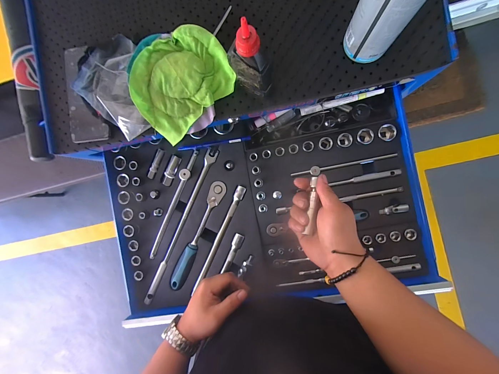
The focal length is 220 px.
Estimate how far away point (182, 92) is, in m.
0.340
